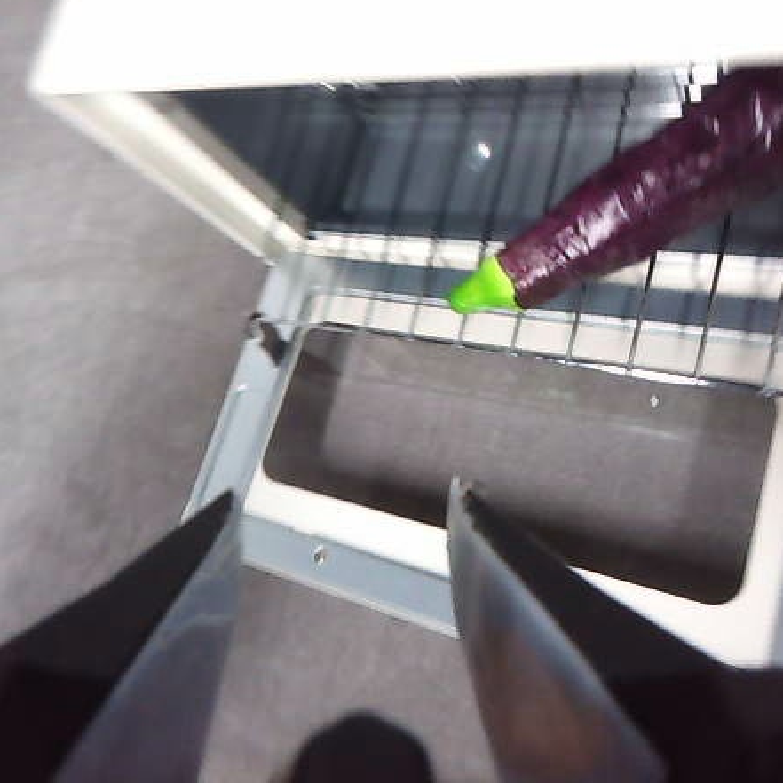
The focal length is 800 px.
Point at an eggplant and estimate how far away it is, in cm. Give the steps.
Location: (760, 125)
Edges: (643, 141), (701, 222)
Apparent size = √((701 - 643)² + (222 - 141)²) = 100 px
Real size ≈ 3.4 cm
Depth = focal length × real size / apparent size = 800 × 3.4 / 100 = 27.2 cm
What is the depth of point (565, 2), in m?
0.202
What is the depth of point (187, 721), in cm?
9.9
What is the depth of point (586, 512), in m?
0.363
